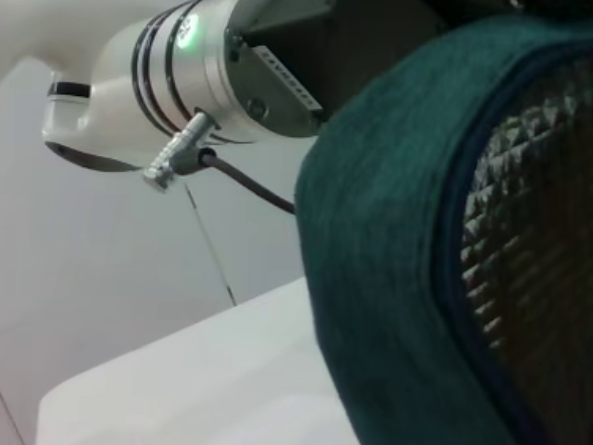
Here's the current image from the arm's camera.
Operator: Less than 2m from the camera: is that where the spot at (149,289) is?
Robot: yes
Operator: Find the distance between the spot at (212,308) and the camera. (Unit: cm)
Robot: 143.5cm
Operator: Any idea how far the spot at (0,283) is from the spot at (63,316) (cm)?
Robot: 9.9cm
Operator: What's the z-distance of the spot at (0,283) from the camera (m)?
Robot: 1.386m
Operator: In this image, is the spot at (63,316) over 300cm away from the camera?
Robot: no
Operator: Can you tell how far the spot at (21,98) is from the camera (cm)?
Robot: 132.4cm
